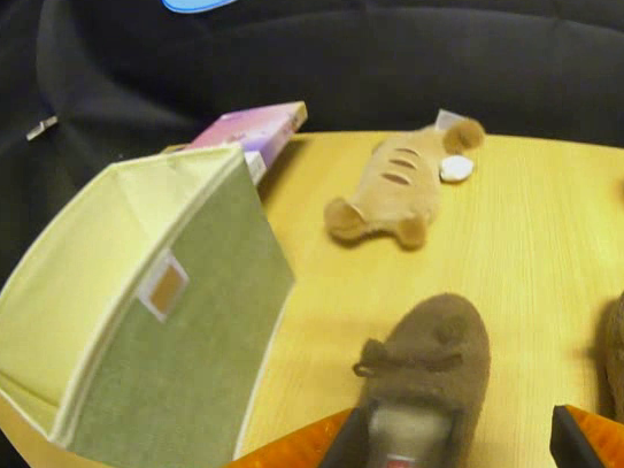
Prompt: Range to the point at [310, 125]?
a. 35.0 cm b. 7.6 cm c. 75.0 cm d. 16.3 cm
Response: c

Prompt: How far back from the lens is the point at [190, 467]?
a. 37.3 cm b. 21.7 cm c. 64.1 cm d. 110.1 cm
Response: b

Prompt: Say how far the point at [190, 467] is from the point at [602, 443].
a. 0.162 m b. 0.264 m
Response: b

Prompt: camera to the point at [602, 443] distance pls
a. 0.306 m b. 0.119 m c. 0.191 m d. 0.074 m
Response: d

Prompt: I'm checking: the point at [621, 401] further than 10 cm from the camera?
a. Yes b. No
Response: a

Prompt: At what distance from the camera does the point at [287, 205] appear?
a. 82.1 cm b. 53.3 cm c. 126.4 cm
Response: b

